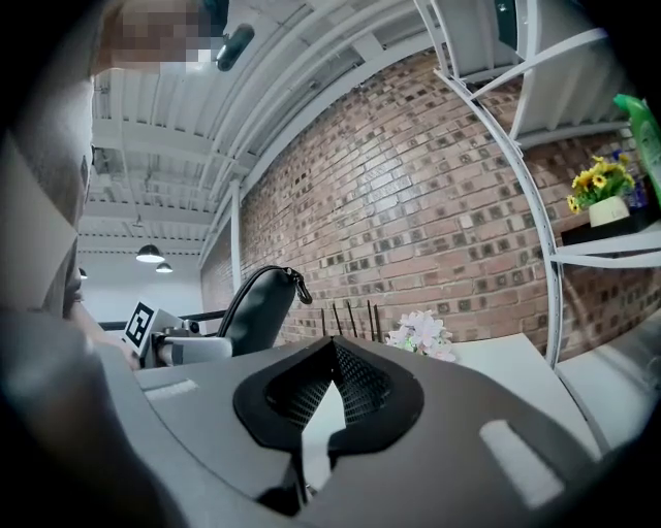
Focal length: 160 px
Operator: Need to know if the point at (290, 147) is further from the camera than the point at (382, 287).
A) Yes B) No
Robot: A
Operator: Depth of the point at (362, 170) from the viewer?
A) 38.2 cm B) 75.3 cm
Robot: B
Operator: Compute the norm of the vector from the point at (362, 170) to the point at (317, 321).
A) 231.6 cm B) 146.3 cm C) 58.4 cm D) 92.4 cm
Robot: D
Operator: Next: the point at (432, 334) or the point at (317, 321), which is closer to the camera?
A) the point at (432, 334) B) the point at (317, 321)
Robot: A
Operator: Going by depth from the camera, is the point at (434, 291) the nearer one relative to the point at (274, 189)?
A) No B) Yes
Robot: B
